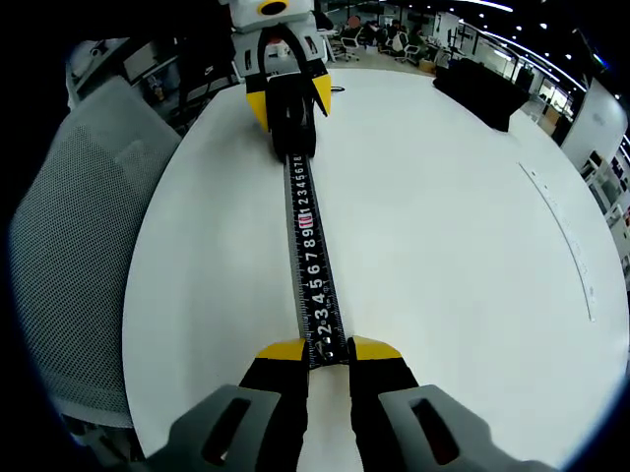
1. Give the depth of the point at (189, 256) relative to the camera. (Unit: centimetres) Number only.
16.1
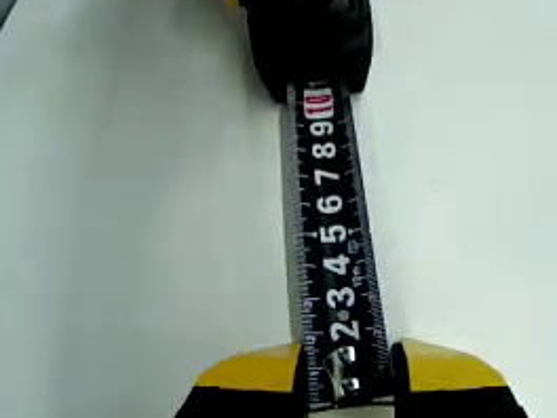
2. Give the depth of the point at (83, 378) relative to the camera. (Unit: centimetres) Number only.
14.1
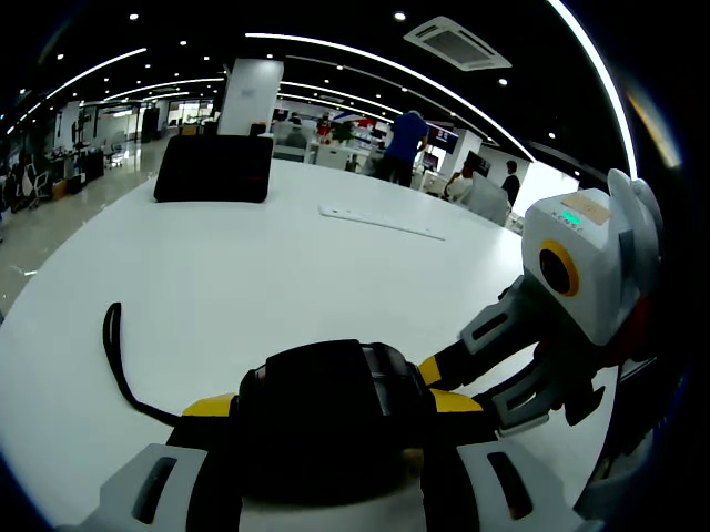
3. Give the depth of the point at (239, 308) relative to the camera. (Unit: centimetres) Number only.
19.5
